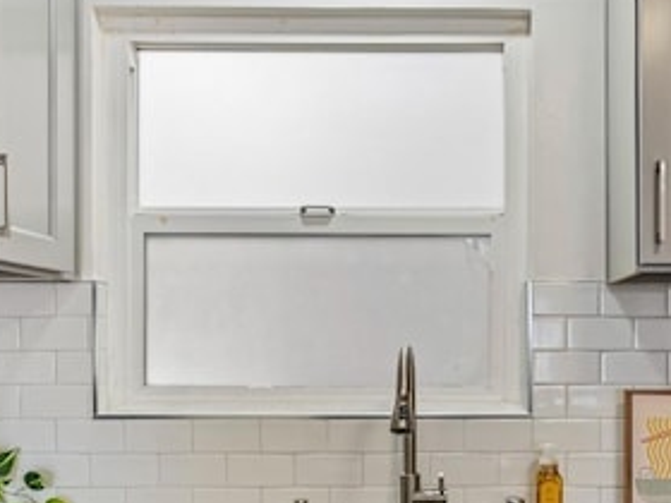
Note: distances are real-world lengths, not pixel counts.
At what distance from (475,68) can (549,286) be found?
551mm

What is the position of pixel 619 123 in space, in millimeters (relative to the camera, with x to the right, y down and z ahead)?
(575, -260, 1918)

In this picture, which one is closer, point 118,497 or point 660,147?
point 660,147

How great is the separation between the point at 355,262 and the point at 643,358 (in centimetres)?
70

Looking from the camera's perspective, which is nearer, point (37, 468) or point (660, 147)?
point (660, 147)

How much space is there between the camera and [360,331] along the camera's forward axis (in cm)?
223

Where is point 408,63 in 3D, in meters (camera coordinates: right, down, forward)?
(0.18, -0.44, 2.30)

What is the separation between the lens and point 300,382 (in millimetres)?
2244

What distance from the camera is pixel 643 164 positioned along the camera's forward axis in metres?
1.72

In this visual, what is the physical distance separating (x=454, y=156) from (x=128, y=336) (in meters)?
0.86

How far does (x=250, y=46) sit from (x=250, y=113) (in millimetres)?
151

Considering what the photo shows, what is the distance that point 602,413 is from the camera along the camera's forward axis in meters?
2.07

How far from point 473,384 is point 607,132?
64 centimetres

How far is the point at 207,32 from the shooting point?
2.31 m

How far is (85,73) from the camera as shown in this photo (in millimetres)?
2232

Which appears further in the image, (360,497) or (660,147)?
(360,497)

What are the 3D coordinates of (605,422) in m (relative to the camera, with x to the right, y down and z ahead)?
(0.60, 0.38, 2.07)

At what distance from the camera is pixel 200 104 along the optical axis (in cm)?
234

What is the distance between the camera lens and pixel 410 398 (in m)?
1.97

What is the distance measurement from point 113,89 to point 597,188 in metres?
1.13

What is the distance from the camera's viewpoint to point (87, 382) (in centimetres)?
222
